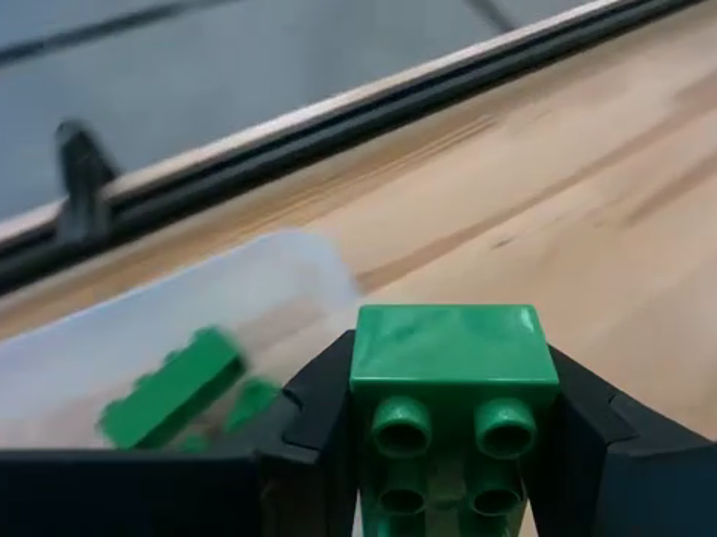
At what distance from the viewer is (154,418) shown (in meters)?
0.22

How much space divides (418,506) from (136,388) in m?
0.18

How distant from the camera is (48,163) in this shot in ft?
4.61

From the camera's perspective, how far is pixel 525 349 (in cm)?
7.6

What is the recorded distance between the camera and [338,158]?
322 mm

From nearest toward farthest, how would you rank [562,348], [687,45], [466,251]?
[562,348], [466,251], [687,45]

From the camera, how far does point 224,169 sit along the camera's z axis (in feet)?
0.97

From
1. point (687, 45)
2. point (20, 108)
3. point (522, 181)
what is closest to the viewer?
point (522, 181)

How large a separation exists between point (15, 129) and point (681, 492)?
1785 mm

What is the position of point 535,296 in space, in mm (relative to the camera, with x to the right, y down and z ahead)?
(107, 17, 285)

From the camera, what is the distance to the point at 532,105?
13.87 inches

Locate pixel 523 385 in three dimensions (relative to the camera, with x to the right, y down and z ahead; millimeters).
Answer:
(25, 18, 72)

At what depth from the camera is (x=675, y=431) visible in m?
0.06

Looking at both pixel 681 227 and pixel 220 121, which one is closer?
pixel 681 227

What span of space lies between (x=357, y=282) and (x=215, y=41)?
1638mm

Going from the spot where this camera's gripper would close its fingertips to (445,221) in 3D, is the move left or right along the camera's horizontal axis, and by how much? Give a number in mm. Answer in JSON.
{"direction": "right", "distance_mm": 38}

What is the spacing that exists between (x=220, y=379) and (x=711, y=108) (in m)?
0.41

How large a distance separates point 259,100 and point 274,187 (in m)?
1.34

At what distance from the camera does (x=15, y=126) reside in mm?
1459

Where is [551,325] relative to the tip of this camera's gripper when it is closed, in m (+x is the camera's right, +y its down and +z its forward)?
(0.096, 0.014, 0.169)

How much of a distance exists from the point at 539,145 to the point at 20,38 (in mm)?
1870

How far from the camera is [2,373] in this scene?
209mm

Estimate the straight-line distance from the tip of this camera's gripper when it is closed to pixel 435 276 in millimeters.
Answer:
183

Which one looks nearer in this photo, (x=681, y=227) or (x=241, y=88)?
(x=681, y=227)

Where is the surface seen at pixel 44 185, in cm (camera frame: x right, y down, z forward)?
(-85.3, -22.5, 137.4)

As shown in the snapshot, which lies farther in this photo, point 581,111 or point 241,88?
point 241,88

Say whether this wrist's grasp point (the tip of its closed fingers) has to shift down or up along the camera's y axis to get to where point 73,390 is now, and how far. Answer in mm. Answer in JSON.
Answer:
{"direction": "down", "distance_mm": 38}
